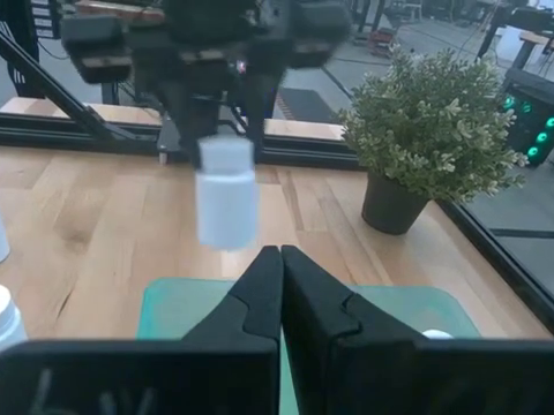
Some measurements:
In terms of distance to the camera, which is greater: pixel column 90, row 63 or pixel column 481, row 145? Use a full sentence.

Seen from the camera, of pixel column 90, row 63 and pixel column 481, row 145 the further one is pixel column 481, row 145.

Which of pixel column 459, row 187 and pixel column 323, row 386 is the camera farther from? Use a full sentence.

Looking at pixel column 459, row 187 and pixel column 323, row 386, the one further back is pixel column 459, row 187.

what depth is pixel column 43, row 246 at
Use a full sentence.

In this image, the depth of pixel column 43, row 246 is roughly 37.0 cm.

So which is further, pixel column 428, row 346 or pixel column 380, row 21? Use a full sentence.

For pixel column 428, row 346 versus pixel column 380, row 21, the deeper object is pixel column 380, row 21.

